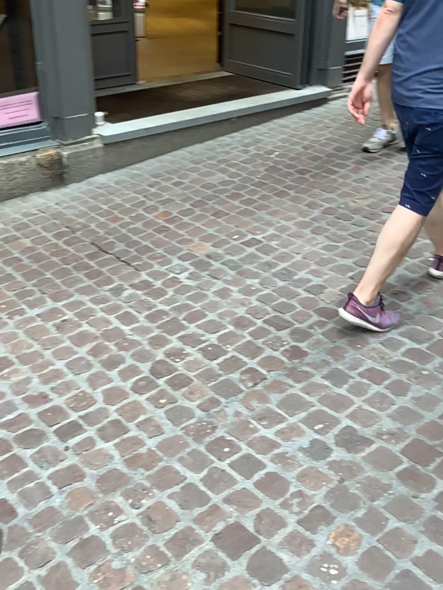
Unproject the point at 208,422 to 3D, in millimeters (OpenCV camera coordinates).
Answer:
(-42, 426, 2411)

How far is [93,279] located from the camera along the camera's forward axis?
329 centimetres

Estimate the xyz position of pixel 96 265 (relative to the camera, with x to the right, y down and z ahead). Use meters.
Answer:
(-0.59, -0.14, 3.41)

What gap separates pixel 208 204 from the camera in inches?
157

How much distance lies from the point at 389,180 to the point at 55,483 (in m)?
2.80

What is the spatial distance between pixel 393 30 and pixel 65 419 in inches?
70.7

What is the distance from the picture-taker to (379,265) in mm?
2788

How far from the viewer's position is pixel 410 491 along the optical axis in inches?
82.4

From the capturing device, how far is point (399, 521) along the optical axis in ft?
6.52

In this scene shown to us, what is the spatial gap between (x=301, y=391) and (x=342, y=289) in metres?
0.74

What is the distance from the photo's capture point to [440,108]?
253cm

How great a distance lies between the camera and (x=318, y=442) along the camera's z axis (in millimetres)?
2298

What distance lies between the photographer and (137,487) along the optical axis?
2154mm

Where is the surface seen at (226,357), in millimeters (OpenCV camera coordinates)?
(17, 237, 2733)

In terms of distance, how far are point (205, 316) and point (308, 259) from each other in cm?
67

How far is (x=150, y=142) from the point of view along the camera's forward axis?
4.63 m

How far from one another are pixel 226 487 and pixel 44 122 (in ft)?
9.20
